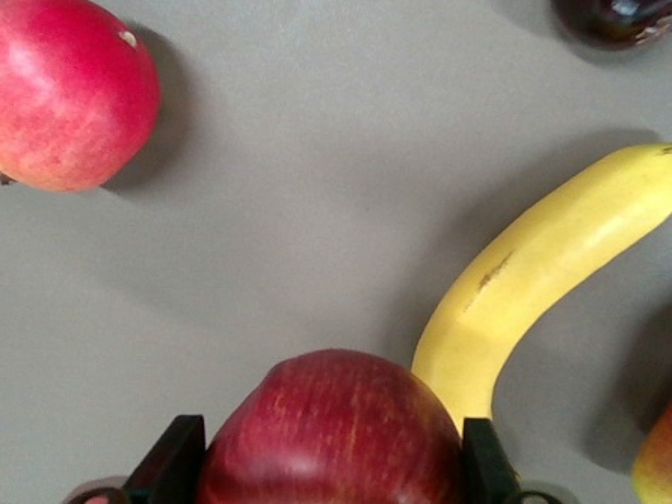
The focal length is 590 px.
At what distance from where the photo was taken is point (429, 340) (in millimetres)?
265

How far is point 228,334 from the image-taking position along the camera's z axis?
307mm

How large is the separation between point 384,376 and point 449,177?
0.15 metres

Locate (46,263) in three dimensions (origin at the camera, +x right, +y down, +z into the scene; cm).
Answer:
(-14.9, 0.6, 31.0)

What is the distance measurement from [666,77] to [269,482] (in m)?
0.24

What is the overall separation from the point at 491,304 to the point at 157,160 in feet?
0.56

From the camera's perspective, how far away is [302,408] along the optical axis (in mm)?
136

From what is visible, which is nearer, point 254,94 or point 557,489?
point 254,94

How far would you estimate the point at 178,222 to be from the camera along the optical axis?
29.5 centimetres

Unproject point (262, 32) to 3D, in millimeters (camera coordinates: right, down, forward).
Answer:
(-34, -100, 267)

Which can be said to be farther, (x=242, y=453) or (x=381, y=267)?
(x=381, y=267)

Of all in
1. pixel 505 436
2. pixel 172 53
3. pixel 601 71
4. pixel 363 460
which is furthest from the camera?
pixel 505 436

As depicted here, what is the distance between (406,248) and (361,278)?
0.03 metres

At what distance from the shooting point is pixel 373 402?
0.14 metres

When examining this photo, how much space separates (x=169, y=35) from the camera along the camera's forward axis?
0.27m

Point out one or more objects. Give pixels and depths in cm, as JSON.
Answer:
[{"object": "apple", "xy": [329, 473], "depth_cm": 12.7}, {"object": "plain red round fruit", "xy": [52, 89], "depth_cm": 21.4}]

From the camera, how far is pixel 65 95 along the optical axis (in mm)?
215

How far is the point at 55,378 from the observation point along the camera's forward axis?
326 millimetres
